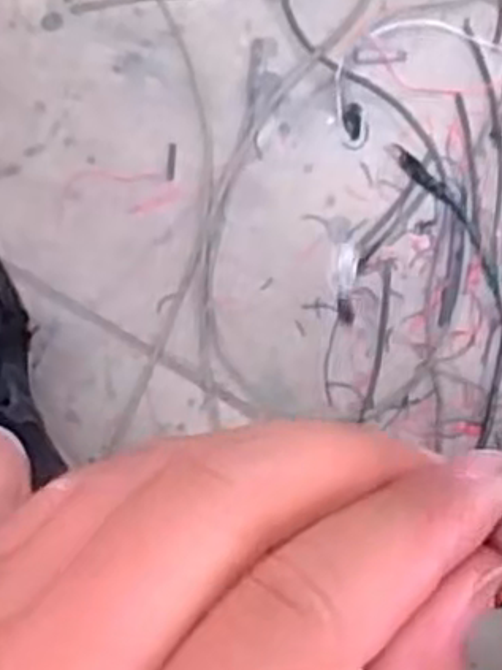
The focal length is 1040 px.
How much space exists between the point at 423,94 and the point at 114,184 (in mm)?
221

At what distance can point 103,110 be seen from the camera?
738mm

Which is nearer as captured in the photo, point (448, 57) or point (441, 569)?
point (441, 569)

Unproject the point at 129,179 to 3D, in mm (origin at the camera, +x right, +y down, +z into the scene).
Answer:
(-84, -106, 737)

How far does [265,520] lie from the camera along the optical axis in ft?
0.47

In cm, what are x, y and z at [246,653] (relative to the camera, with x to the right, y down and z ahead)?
(-0.1, 4.2, 13.2)

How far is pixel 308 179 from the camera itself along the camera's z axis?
2.404ft

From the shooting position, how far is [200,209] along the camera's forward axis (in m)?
0.73

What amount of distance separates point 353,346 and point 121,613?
0.60m

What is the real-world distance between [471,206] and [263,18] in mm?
192

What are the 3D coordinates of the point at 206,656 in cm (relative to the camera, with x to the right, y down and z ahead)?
(-0.6, 4.2, 13.2)

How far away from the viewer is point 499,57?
726 mm

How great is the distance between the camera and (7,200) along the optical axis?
0.74 metres

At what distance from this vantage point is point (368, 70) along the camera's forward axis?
729 mm

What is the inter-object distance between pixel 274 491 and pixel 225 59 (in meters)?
0.62

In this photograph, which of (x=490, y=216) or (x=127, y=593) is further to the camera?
(x=490, y=216)

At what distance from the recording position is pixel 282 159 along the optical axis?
2.404 ft

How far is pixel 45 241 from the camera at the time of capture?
0.74 meters

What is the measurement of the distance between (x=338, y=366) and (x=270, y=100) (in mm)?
189

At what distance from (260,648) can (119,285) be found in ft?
2.01
